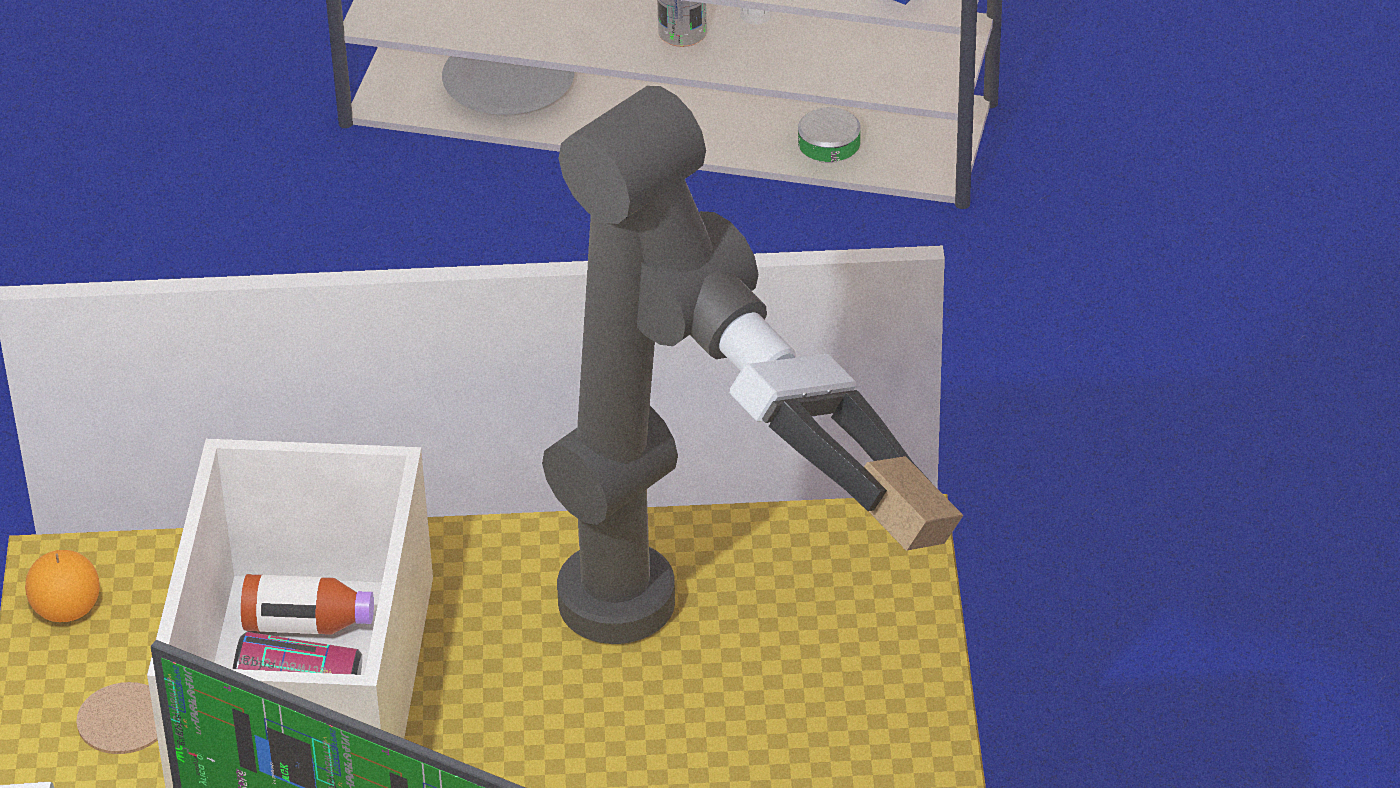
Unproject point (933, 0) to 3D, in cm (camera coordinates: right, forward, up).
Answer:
(30.3, 514.7, 51.1)

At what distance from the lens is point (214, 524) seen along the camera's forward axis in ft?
11.957

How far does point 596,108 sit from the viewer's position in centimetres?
544.9

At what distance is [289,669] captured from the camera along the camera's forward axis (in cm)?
352.3

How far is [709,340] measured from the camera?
11.033 feet

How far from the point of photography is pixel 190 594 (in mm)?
3545

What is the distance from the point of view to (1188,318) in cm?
512.4

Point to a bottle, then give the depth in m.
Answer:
(302, 604), 3.659 m

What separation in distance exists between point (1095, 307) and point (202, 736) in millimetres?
2317

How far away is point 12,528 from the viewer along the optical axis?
16.003 ft

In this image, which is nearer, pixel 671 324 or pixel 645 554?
pixel 671 324

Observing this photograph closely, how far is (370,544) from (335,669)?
21.1cm

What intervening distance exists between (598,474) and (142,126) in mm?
2084

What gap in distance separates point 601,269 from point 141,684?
2.073 feet

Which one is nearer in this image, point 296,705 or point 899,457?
point 296,705

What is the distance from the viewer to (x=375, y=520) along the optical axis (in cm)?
368.7

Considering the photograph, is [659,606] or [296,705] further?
[659,606]

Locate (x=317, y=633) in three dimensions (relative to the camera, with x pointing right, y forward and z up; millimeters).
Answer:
(-355, 3678, -222)
